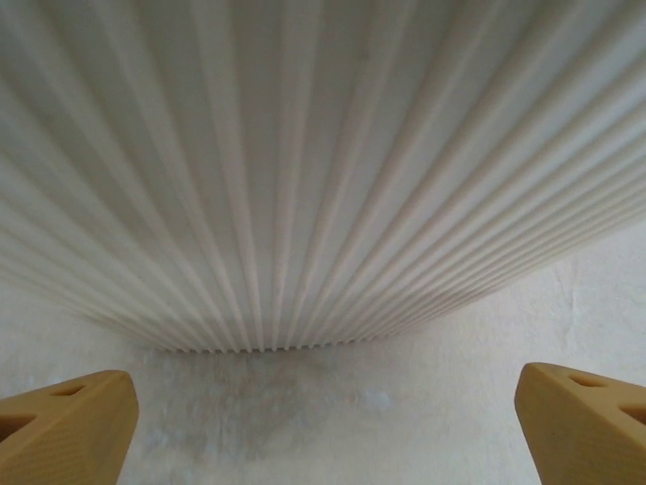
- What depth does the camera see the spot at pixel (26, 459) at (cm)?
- 6.2 centimeters
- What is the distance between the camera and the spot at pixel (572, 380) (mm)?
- 79 millimeters
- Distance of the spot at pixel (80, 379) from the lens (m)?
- 0.085 meters
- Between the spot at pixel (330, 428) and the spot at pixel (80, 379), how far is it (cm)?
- 10.6 centimeters
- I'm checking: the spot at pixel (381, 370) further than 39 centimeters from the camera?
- no
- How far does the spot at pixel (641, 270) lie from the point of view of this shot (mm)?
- 211 millimeters
